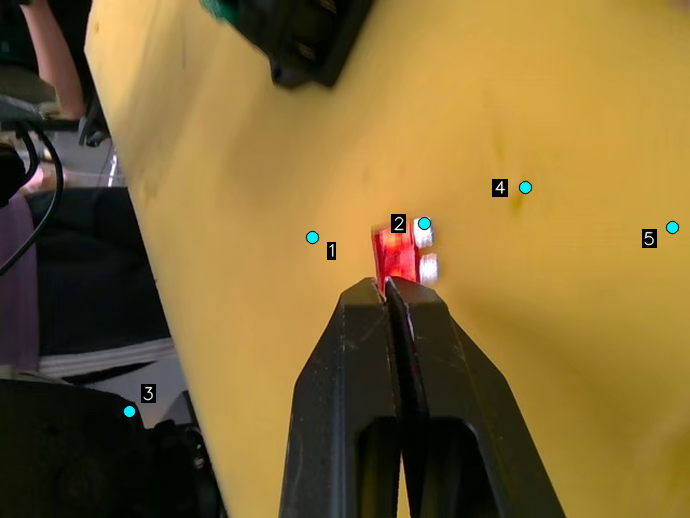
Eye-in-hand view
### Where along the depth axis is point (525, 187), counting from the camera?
~93 mm

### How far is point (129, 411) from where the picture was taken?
~282 mm

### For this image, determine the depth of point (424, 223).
~112 mm

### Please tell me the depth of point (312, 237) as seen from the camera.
~147 mm

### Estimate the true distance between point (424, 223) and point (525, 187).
~28 mm

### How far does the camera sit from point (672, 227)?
~72 mm

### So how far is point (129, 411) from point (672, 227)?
~310 mm

